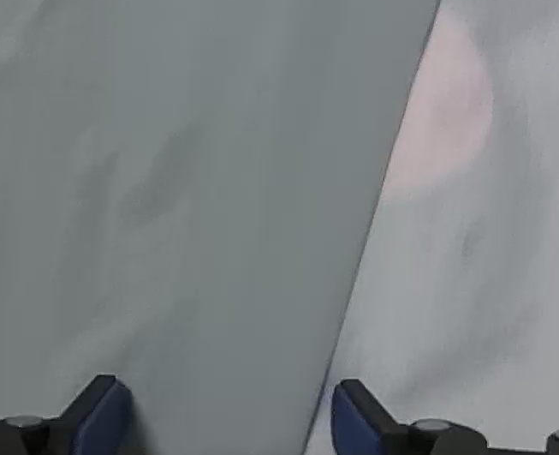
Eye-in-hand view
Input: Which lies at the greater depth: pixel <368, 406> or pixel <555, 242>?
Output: pixel <555, 242>
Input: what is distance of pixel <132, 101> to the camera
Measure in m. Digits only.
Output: 0.179
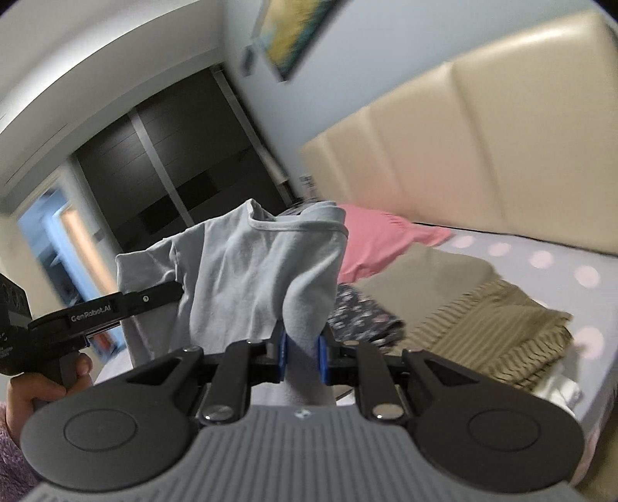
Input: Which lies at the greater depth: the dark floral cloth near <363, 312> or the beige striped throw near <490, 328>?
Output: dark floral cloth
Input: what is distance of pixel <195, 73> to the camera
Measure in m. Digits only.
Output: 2.244
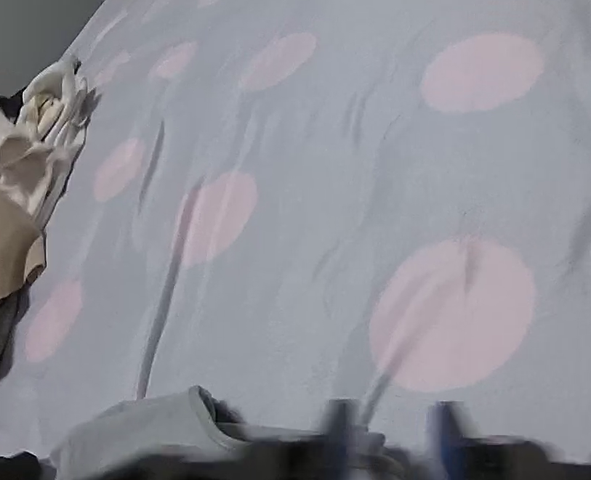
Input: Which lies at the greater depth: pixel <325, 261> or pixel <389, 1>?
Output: pixel <389, 1>
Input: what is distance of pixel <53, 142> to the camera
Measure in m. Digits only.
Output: 0.560
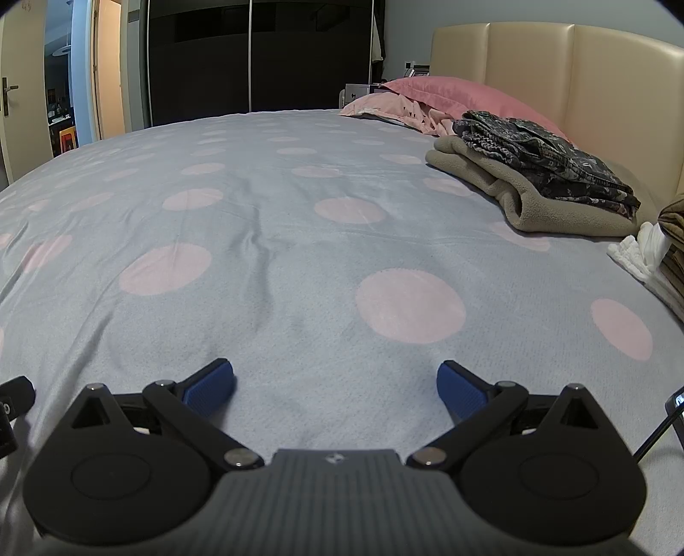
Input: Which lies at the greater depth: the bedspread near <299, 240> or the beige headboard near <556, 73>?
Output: beige headboard
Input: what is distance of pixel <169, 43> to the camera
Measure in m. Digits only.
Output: 1.417
